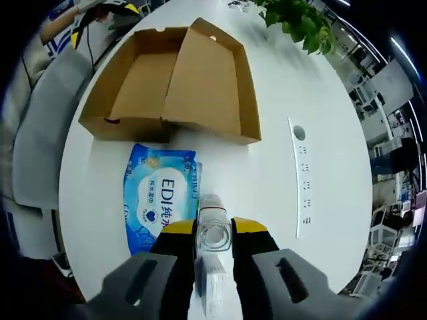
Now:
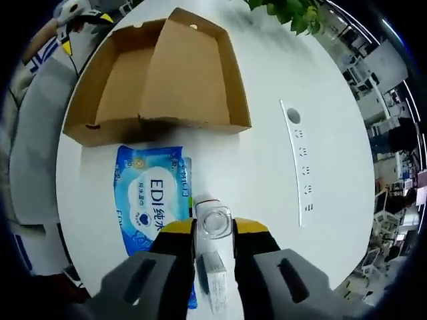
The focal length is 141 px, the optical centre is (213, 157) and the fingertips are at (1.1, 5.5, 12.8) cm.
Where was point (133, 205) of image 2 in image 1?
[142, 201]
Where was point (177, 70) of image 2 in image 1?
[197, 79]
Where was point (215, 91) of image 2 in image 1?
[230, 103]
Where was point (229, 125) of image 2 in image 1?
[240, 136]
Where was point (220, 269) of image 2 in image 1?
[219, 270]
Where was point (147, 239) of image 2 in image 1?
[151, 236]
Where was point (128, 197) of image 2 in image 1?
[138, 193]
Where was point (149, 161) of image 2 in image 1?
[163, 161]
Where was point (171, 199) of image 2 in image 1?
[180, 199]
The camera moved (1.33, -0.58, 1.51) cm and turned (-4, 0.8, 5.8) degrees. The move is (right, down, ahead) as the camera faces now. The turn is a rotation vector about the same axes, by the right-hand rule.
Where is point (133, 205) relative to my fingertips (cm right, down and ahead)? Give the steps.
In image 1: (142, 201)
Lens distortion: too large to triangulate
Depth ≈ 17.1 cm
Right of the camera ≈ -11.6 cm
Down from the camera ≈ 6.8 cm
Offset = (right, down, depth) − fingertips = (-11.6, 6.8, 17.1) − (1.1, 5.5, 12.8) = (-12.7, 1.3, 4.3) cm
Between the fingers? no
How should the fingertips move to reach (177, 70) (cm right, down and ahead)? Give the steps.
In image 1: (197, 79)
Lens distortion: too large to triangulate
Depth ≈ 18.8 cm
Right of the camera ≈ -5.9 cm
Down from the camera ≈ -14.0 cm
Offset = (right, down, depth) − fingertips = (-5.9, -14.0, 18.8) − (1.1, 5.5, 12.8) = (-7.0, -19.5, 6.0) cm
Between the fingers? no
